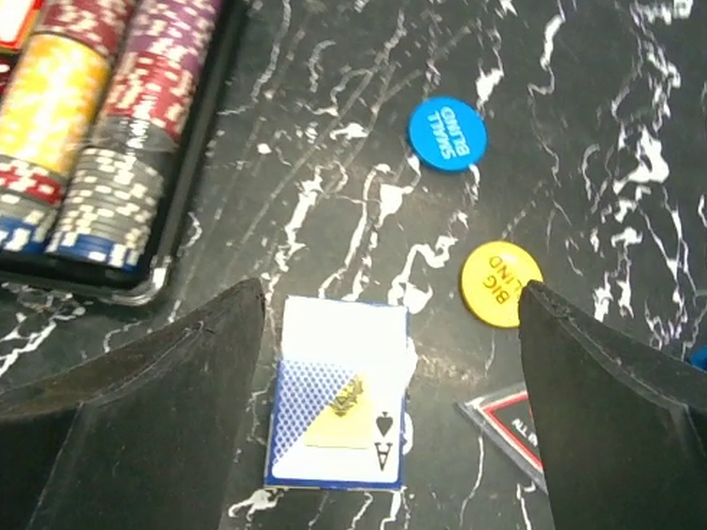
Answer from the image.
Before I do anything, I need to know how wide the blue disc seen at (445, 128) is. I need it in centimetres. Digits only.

4.9

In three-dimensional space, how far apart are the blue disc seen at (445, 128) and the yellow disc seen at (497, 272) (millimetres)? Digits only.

96

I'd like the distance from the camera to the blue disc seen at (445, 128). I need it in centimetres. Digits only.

35.5

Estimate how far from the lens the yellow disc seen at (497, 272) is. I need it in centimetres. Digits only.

33.3

